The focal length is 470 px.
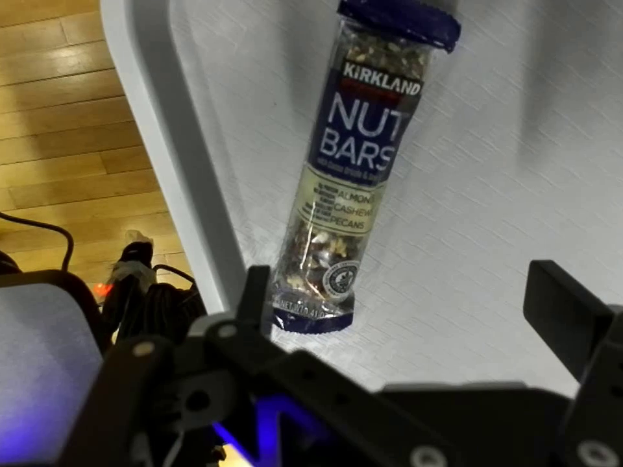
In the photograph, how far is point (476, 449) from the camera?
0.08 metres

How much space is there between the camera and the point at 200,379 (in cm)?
10.4

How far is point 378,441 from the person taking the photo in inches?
2.88

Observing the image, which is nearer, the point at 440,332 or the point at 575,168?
the point at 575,168

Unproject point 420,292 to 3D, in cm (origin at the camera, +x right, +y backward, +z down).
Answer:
(5.5, -23.8, 2.9)

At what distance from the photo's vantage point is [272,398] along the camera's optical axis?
0.302ft

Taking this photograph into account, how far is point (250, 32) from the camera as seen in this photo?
0.618ft

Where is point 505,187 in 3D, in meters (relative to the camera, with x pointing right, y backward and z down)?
(0.087, -0.212, -0.021)

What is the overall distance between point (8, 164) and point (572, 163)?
1312 millimetres

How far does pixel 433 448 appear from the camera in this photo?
7.0cm

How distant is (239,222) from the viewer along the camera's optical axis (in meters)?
0.23

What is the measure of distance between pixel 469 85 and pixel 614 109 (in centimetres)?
6.1

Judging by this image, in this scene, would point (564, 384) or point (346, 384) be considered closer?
point (346, 384)

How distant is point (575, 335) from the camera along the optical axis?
0.425ft

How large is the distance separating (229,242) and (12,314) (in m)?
0.15

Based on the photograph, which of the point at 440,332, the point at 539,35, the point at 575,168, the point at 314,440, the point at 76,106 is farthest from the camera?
the point at 76,106

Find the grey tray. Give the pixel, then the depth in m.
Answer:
[474,207], 0.217 m

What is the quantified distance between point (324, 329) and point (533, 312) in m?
0.11
